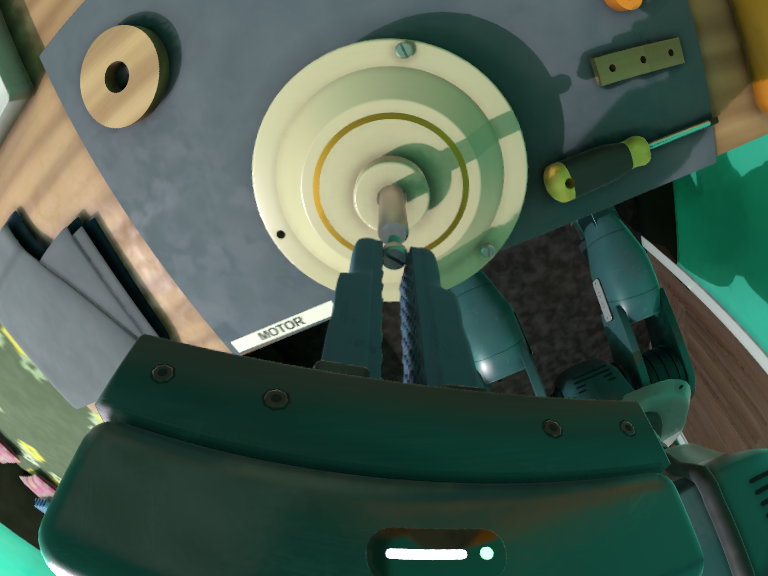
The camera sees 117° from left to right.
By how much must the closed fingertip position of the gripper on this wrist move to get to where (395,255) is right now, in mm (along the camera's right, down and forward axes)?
(1, -3, -8)

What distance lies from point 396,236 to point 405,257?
16mm

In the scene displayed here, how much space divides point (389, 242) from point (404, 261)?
0.012 meters

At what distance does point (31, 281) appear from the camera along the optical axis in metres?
0.321

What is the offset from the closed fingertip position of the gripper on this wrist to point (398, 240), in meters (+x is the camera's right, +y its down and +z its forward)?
(0.003, -0.010, 0.002)

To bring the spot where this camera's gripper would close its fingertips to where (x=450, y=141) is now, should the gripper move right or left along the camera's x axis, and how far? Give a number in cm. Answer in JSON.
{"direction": "right", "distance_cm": 3.7}

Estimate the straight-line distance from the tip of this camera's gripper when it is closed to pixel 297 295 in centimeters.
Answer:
21.9

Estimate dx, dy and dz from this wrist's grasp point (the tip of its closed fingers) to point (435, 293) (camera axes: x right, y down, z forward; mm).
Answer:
(13, 11, -33)

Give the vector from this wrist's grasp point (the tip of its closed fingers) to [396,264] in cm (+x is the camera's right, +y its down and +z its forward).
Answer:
(0.2, 0.0, -0.6)

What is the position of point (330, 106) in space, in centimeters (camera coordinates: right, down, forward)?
(-3.3, -11.1, 21.0)

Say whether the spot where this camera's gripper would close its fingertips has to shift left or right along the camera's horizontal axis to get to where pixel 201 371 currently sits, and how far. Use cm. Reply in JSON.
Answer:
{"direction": "left", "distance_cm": 3.5}

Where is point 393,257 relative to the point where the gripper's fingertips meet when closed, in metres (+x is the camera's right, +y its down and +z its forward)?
(0.001, -0.002, -0.005)

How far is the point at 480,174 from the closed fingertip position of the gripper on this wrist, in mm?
114

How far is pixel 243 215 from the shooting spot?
31.0 cm

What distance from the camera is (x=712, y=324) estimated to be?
842mm

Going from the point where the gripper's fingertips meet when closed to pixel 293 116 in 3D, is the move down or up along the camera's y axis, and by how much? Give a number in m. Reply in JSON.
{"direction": "up", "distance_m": 0.102}

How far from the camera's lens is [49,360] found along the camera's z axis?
394mm

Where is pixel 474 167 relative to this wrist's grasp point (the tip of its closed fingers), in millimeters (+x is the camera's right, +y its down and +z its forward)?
(54, -66, 73)

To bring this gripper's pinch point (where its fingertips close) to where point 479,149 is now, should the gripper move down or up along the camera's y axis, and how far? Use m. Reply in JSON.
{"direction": "up", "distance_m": 0.078}
